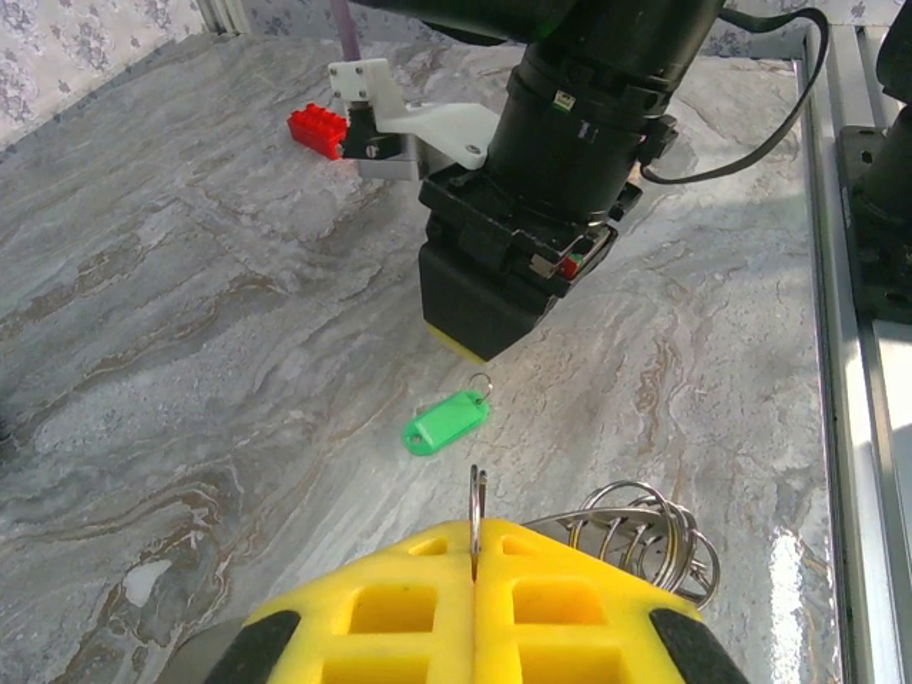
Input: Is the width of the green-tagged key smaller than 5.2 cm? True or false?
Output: true
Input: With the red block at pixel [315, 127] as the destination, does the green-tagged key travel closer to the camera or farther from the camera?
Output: farther
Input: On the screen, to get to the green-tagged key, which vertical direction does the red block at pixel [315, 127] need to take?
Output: down
